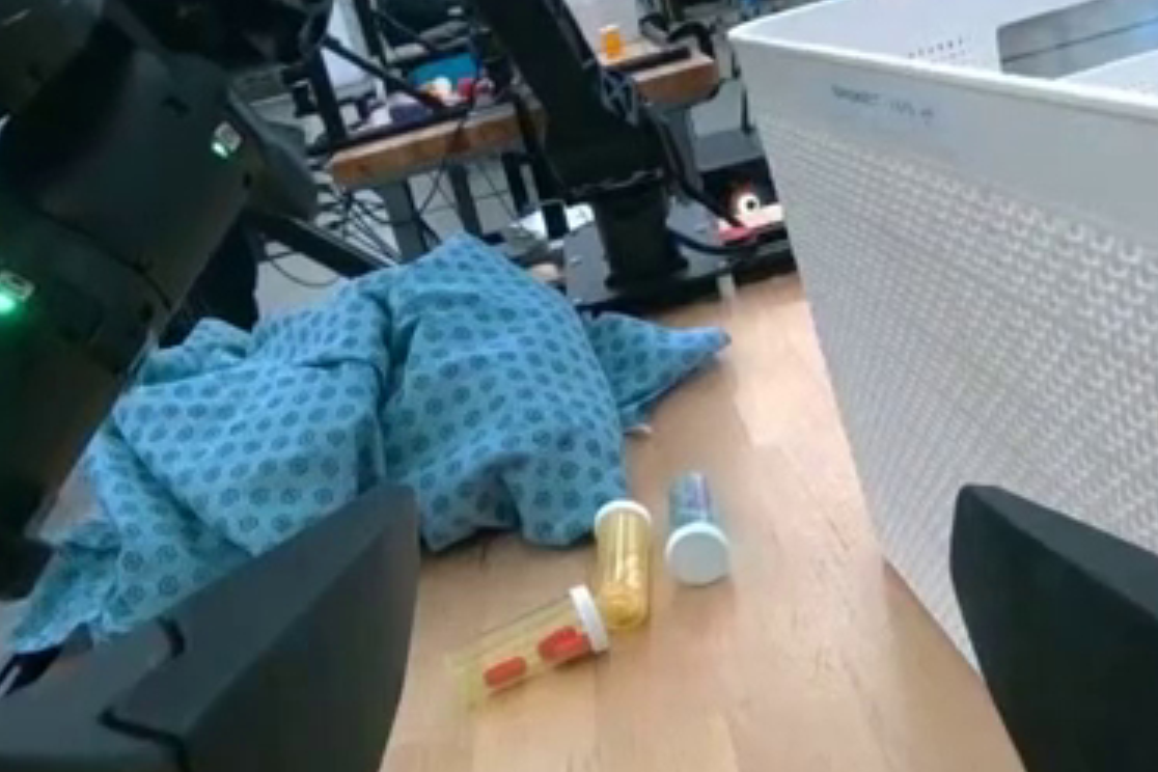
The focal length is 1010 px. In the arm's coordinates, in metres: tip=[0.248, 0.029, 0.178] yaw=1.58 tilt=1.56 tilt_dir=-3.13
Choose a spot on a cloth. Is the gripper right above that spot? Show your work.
Cloth: pixel (390, 412)
Where the gripper would land: below the picture
Error right in the picture ≈ -0.153 m
Error up in the picture ≈ 0.368 m
Picture right, in the arm's axes = (cos(yaw), sin(yaw)) = (cos(1.58), sin(1.58)) = (-0.009, 1.000)
Picture up, in the arm's axes = (-sin(yaw), cos(yaw)) = (-1.000, -0.009)
Move = error right × picture right + error up × picture up = -0.153 × (-0.009, 1.000) + 0.368 × (-1.000, -0.009) = (-0.367, -0.156) m
Target = tip + move = (0.248, 0.029) + (-0.367, -0.156) = (-0.119, -0.127) m
Distance to move = √((-0.367)² + (-0.156)²) = 0.399 m
Lined up (within 0.02 m)? 0.399 ≥ 0.02, so no
